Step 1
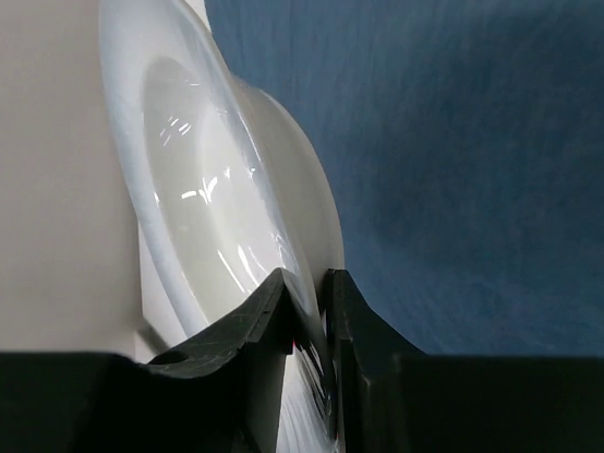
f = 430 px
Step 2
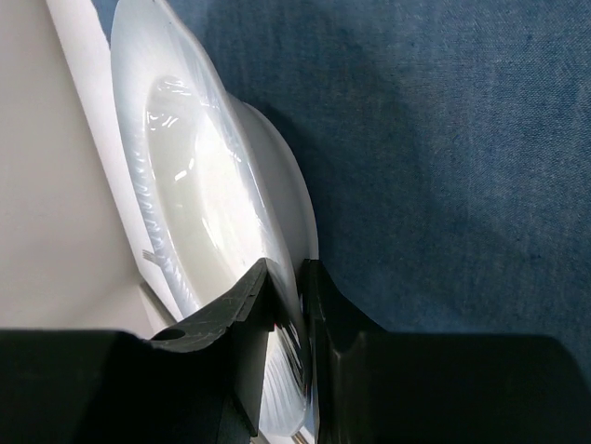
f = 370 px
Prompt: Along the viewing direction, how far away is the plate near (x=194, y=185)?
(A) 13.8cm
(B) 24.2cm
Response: B

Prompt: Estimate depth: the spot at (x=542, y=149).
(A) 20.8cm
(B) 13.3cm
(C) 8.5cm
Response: C

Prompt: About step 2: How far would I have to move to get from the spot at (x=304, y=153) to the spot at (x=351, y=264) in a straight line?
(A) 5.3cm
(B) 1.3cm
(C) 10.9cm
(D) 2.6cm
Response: A

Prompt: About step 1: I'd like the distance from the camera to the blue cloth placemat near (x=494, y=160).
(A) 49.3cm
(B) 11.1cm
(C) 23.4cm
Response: C

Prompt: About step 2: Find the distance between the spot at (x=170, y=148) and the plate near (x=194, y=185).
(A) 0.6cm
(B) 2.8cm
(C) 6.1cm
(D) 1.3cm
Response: B

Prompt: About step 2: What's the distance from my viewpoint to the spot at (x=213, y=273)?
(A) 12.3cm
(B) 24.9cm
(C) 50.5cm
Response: B

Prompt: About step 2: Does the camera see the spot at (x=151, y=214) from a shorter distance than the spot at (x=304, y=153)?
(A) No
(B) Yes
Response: A

